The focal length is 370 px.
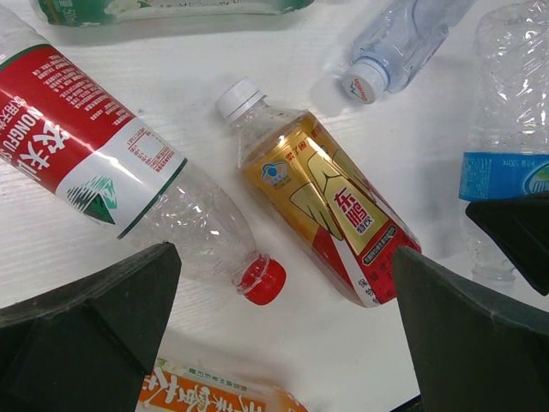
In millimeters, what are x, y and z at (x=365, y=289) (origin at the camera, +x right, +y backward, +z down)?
(64, -256, 58)

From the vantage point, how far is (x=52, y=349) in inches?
2.97

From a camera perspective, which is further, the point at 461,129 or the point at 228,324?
the point at 461,129

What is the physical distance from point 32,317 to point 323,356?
0.910 ft

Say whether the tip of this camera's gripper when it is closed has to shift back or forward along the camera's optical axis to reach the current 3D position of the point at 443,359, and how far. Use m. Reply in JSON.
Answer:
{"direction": "back", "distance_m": 0.053}

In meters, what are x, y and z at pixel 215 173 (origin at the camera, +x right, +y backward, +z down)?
(-0.043, -0.277, -0.024)

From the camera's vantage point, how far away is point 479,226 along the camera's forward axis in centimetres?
27.0

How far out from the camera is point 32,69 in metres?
0.182

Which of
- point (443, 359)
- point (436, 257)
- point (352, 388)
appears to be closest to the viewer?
point (443, 359)

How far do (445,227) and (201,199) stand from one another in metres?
0.260

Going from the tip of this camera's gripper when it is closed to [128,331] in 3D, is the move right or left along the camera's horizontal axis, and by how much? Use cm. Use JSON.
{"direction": "left", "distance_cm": 4.6}

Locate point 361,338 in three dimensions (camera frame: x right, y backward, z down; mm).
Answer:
(79, -329, 119)

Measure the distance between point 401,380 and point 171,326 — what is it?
0.747 ft

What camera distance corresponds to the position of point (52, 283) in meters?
0.240

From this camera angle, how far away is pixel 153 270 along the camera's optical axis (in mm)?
126

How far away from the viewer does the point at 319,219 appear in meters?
0.241

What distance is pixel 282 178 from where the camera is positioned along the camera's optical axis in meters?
0.234

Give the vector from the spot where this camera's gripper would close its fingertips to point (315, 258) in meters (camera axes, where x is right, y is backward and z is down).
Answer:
(0.026, -0.119, 0.020)

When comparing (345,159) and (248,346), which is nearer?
(345,159)

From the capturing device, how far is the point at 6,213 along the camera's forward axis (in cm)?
23.0

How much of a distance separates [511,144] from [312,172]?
153 mm

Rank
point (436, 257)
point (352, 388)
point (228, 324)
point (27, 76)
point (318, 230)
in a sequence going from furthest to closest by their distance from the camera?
point (436, 257) → point (352, 388) → point (228, 324) → point (318, 230) → point (27, 76)

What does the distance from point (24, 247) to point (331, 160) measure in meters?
0.197

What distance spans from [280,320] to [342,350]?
6.9 cm

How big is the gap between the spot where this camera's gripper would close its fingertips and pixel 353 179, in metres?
0.114

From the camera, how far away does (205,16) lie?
0.889ft
